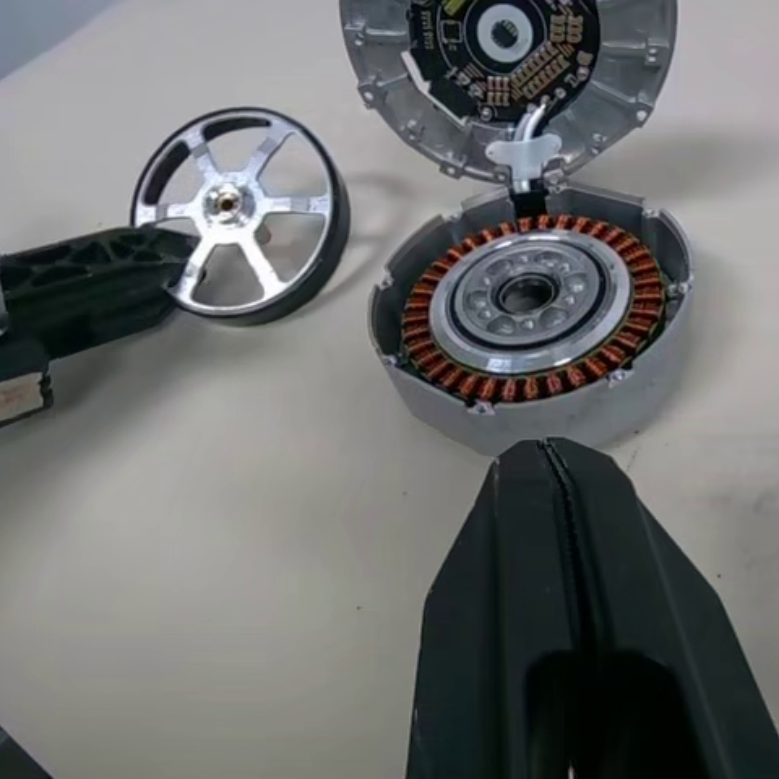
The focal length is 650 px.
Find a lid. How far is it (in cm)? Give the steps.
Position in the image: (453, 72)
Edge pixels: (359, 90), (659, 90)
Size in the image = 659 - 359 = 300 px
Physical size ≈ 8.9 cm
Depth = focal length · physical size / size in the image = 650 · 8.9 / 300 = 19.3 cm
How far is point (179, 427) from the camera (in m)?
0.224
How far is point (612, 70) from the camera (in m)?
0.179
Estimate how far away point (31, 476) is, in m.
0.228
